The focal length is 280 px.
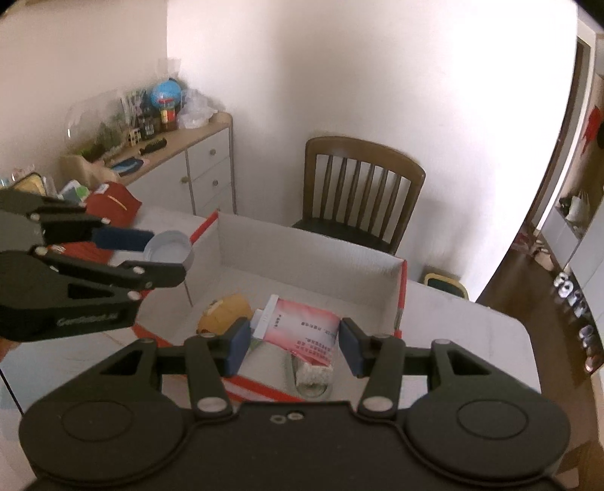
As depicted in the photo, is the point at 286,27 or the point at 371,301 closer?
the point at 371,301

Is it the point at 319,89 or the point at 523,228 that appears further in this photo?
the point at 523,228

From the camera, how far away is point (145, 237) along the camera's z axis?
19.8 centimetres

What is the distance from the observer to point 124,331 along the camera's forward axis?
0.349m

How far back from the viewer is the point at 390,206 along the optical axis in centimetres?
100.7

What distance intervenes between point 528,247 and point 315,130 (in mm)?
2237

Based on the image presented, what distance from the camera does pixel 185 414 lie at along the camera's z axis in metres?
0.053

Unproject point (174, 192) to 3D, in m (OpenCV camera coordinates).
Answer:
(-0.401, -0.217, 0.856)

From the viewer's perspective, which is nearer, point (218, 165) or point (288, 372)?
point (288, 372)

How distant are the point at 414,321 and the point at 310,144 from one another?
77.8 cm

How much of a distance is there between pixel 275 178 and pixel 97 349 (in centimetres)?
100.1

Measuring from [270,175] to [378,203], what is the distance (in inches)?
18.53

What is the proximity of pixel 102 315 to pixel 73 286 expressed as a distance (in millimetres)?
20

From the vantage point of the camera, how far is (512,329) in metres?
0.384

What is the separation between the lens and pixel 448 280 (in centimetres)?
115.4

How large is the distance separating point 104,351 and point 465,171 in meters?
1.149

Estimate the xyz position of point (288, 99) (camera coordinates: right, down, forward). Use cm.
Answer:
(-2.4, -59.4, 93.4)

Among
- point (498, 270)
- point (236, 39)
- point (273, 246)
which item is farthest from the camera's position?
point (498, 270)

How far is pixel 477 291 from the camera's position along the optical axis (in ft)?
3.843

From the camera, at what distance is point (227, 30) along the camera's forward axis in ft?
2.613

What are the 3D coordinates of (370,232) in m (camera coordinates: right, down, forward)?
(0.305, -0.104, 1.114)

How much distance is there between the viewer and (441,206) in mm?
991

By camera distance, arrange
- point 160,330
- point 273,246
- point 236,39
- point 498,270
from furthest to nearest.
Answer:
point 498,270 > point 236,39 > point 273,246 > point 160,330
